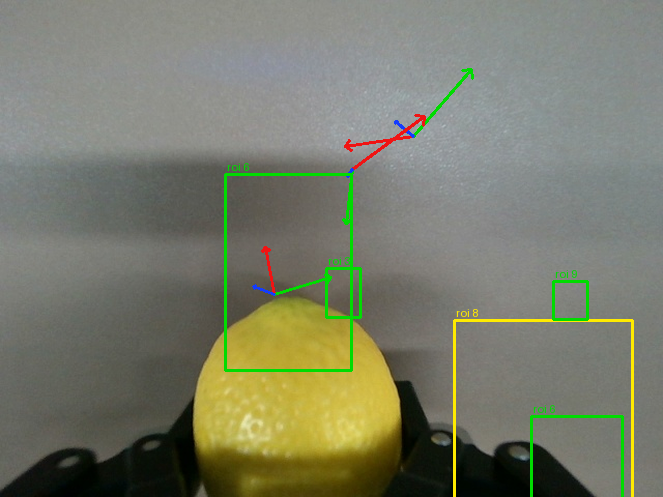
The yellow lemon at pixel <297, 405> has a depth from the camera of 0.097 meters.
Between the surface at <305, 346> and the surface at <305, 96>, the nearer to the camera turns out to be the surface at <305, 346>.
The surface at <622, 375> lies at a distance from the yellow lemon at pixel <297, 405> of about 0.140 meters.
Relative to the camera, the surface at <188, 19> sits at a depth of 0.131 meters.
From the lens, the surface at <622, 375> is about 0.160 meters away.
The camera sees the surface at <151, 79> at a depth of 0.135 meters.
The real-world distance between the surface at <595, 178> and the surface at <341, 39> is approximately 0.103 meters.
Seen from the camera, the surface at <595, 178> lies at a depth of 0.144 meters.
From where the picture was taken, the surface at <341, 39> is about 0.134 meters away.
